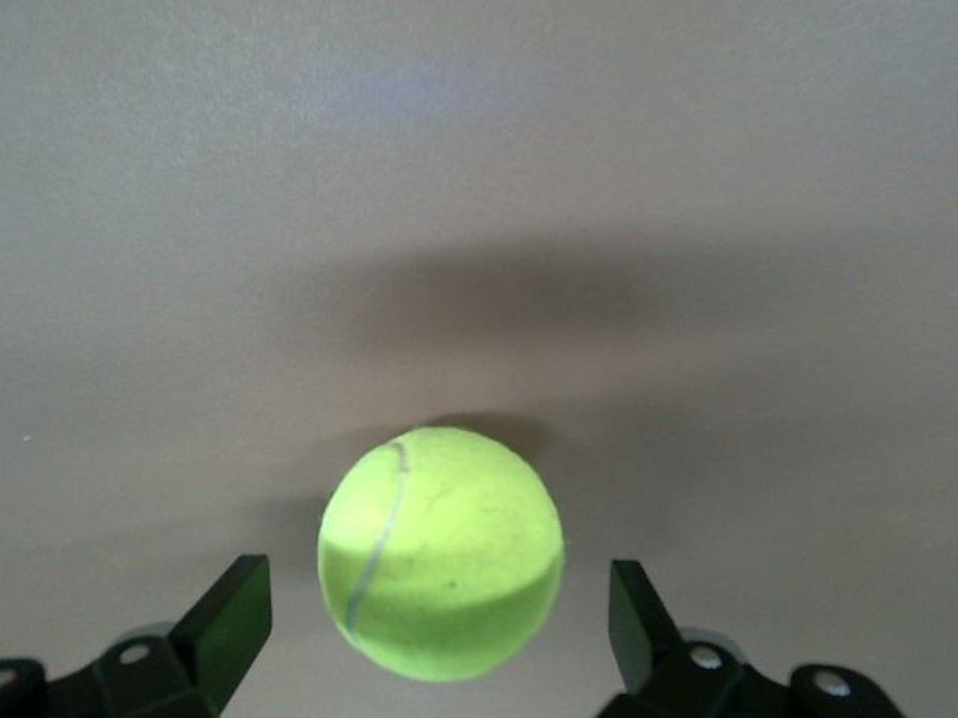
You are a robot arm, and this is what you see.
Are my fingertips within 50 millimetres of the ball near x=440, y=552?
Yep

